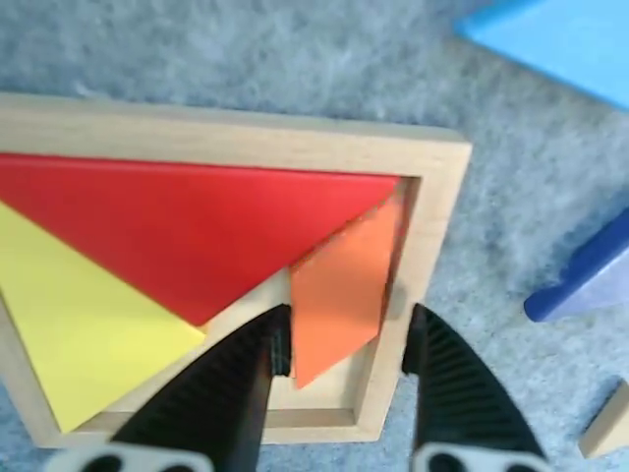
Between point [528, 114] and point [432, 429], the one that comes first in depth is point [432, 429].
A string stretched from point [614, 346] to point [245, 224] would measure 142 millimeters.
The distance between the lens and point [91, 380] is 134 millimeters.
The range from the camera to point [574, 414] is 185 millimeters.
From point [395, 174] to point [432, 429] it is 54 millimeters.
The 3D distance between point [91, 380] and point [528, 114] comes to 141 millimeters.
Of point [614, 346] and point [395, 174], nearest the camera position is point [395, 174].
